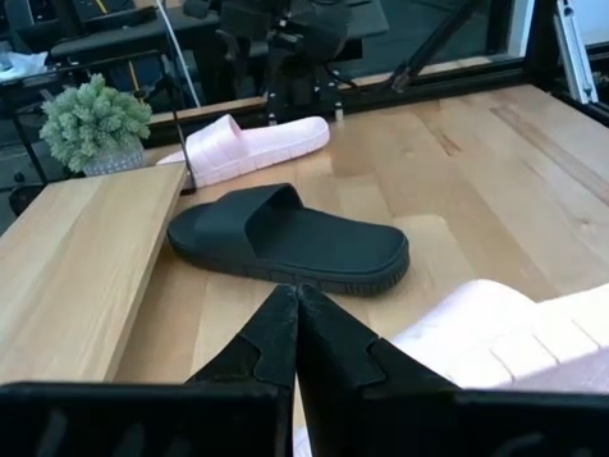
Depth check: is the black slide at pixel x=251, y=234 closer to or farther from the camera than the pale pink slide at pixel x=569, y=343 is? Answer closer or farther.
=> farther
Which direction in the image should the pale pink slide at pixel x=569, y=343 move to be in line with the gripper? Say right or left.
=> left
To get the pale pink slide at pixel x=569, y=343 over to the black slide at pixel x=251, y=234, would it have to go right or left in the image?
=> left
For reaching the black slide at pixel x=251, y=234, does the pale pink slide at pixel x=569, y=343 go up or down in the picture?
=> up
